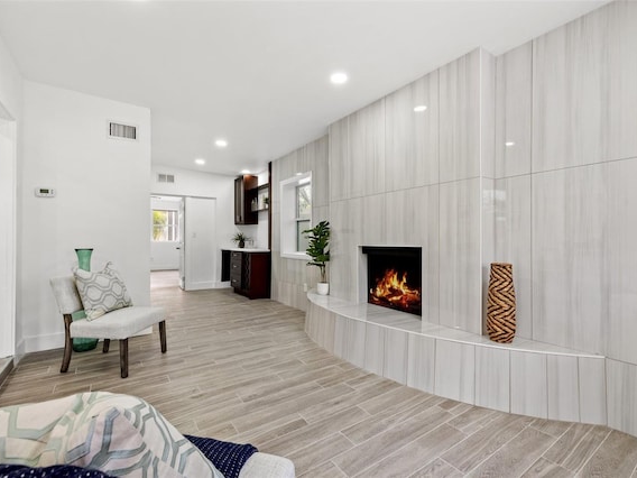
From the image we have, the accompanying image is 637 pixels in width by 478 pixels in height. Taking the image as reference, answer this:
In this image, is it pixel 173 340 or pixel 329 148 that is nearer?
pixel 173 340

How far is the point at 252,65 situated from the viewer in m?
2.77

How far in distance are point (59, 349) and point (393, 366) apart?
325cm

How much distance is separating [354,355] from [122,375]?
189 centimetres

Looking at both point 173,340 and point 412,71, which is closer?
point 412,71

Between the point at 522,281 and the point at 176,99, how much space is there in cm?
375

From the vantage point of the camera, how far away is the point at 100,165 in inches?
136

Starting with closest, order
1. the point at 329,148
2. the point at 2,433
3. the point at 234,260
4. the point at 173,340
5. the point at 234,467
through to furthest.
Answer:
the point at 2,433, the point at 234,467, the point at 173,340, the point at 329,148, the point at 234,260

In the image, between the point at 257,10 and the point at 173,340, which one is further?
the point at 173,340

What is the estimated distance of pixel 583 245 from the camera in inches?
80.6

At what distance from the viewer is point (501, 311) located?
217cm

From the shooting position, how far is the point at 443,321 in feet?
8.66

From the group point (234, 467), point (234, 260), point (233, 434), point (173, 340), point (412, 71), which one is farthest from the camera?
point (234, 260)

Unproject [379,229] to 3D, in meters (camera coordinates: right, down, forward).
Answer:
(0.65, -0.10, 3.32)

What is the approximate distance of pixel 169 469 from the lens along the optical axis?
514 mm

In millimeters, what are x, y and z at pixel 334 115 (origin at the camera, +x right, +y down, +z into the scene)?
(202, -1506, 3825)

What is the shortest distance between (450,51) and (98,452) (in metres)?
3.06

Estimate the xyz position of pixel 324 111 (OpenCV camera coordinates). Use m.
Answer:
(0.08, -1.51, 3.73)

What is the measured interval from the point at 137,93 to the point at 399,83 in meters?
2.69

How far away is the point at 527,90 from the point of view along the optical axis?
2351 millimetres

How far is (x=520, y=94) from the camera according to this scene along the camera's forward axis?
239 cm

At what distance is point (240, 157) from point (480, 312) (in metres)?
4.77

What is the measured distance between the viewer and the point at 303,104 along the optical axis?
11.7ft
